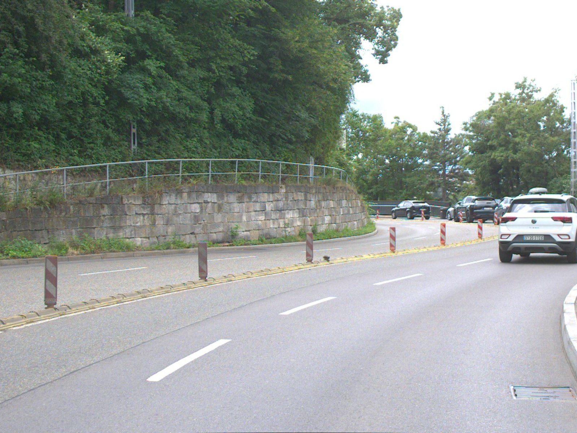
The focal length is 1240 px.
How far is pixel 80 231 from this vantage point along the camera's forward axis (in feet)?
101

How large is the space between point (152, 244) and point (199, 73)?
23.9ft

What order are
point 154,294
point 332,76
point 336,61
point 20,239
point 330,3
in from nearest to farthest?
1. point 154,294
2. point 20,239
3. point 336,61
4. point 330,3
5. point 332,76

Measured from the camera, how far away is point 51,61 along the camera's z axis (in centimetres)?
3214

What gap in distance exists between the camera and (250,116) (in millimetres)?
43057

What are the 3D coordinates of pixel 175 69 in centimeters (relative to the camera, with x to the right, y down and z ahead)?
(-355, -460, 3886)

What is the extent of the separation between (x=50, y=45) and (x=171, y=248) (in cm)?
654

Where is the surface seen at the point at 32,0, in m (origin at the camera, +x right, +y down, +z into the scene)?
(-6.56, -5.51, 31.75)

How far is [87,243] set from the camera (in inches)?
1221

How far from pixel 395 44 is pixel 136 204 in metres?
22.7

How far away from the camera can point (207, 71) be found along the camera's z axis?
3979 centimetres

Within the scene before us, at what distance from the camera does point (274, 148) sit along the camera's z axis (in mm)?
45899

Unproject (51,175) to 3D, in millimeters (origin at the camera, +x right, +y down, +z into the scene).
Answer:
(-6270, -1078, 32619)

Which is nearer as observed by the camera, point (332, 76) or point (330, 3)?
point (330, 3)

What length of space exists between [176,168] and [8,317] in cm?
2360

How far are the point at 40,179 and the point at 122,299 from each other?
50.9 ft

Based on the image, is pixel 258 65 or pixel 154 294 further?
pixel 258 65

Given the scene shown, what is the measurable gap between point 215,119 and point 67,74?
815cm

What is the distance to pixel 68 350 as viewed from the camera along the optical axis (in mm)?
12132

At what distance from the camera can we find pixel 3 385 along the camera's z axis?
9.92 meters

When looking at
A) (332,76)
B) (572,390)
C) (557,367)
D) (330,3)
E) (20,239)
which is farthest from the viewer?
(332,76)

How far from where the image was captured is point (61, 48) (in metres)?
31.3

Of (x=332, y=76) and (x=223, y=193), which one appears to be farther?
(x=332, y=76)
